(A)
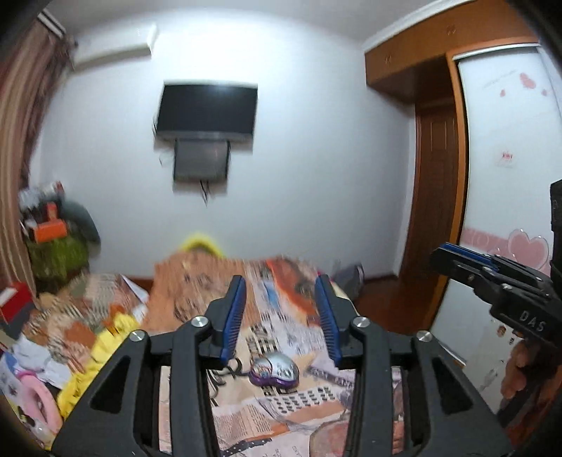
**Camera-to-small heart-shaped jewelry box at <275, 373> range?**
1.2 feet

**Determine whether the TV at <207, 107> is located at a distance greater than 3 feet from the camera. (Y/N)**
Y

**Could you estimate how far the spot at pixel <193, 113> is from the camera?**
4.2 feet

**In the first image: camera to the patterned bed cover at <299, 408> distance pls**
1.0 feet

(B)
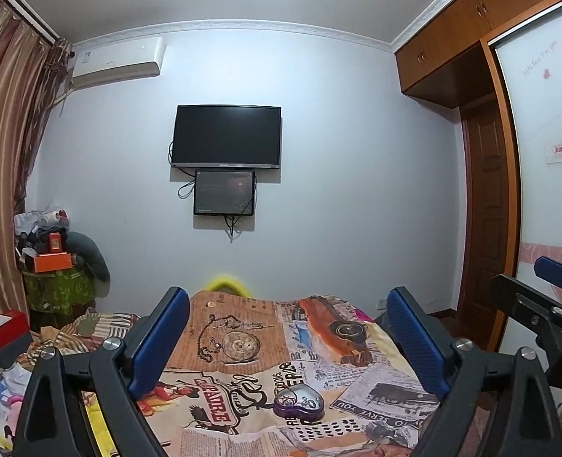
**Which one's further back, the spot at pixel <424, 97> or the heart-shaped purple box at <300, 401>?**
The spot at pixel <424, 97>

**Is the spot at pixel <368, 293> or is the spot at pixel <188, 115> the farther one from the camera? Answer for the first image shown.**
The spot at pixel <368, 293>

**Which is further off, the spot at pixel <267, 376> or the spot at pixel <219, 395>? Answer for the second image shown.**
The spot at pixel <267, 376>

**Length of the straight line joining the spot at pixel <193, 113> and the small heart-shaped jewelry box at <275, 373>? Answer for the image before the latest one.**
5.2 feet

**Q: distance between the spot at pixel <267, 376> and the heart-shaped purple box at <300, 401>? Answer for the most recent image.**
0.5 feet

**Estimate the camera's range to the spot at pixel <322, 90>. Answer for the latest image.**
5.8 feet

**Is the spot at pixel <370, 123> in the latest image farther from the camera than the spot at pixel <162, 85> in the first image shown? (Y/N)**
Y

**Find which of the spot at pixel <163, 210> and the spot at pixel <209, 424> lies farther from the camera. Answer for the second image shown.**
The spot at pixel <163, 210>

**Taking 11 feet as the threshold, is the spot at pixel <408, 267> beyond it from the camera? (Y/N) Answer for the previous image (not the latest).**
N

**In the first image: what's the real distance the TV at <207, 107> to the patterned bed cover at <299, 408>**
5.5 feet

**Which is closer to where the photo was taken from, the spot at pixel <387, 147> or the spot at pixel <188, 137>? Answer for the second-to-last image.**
The spot at pixel <188, 137>

